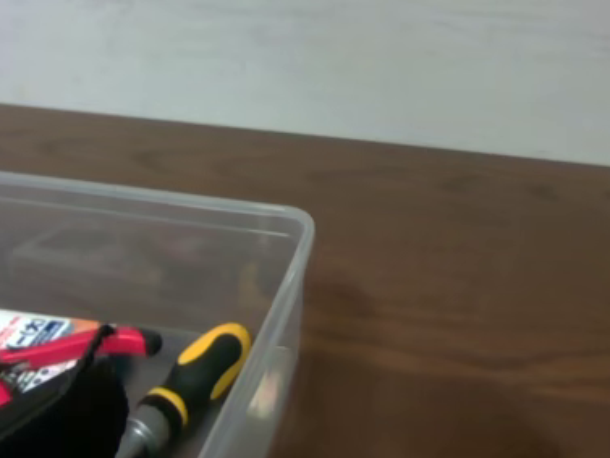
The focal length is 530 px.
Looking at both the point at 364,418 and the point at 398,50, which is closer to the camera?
the point at 364,418

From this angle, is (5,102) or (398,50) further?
(5,102)

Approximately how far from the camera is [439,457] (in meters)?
0.271

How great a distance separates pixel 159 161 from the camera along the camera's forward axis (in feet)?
1.873

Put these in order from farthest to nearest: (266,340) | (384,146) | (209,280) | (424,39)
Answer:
(384,146) > (424,39) > (209,280) > (266,340)

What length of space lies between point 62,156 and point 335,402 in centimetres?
42.3

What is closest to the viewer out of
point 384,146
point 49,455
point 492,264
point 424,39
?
point 49,455

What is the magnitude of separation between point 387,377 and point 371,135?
0.360 metres

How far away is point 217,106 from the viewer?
0.649 m

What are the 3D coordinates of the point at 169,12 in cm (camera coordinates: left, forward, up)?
(15.1, 60.4, 24.5)

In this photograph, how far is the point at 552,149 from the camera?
562 mm

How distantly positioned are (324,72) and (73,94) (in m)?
0.332

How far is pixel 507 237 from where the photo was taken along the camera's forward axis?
1.441 feet

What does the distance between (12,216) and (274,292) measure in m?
0.169

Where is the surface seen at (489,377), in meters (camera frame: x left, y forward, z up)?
(-0.113, 0.313, -0.091)

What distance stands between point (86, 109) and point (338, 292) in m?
0.482

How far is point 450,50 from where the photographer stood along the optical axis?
1.766 feet

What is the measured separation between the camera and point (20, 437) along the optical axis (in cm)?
7.5

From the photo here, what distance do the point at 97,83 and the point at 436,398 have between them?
57.5cm

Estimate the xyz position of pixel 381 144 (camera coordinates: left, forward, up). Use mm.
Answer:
(-90, 602, 98)

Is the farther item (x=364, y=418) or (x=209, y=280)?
(x=209, y=280)

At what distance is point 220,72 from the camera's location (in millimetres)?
625

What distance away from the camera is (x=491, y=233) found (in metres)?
0.445
